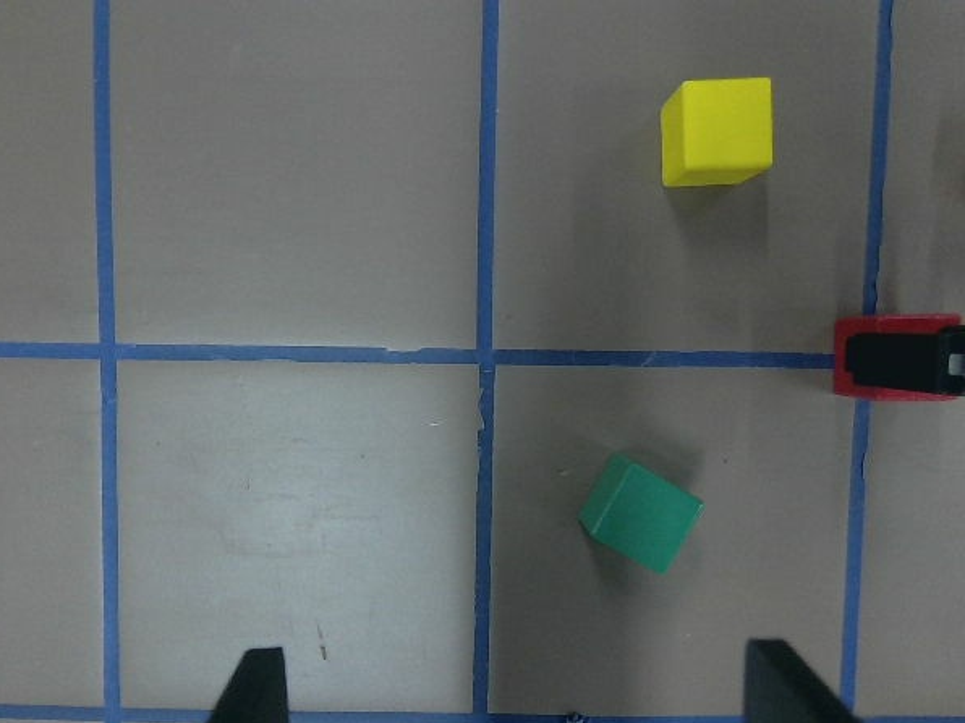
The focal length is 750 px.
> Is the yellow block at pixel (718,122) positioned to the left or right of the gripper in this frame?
Right.
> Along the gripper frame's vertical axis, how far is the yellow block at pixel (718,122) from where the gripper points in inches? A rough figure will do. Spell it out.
Seven inches up.
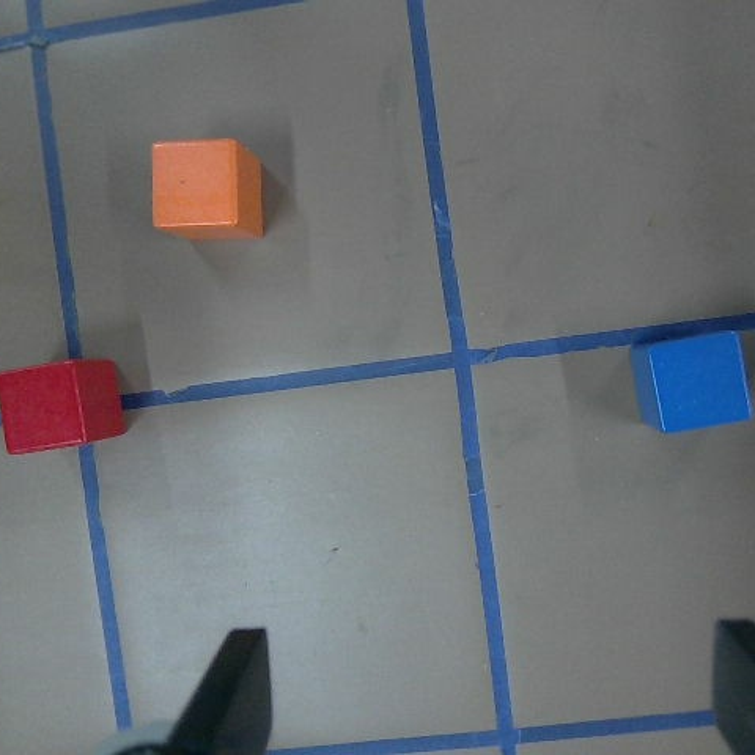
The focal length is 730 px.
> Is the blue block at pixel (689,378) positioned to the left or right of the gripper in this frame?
Right.
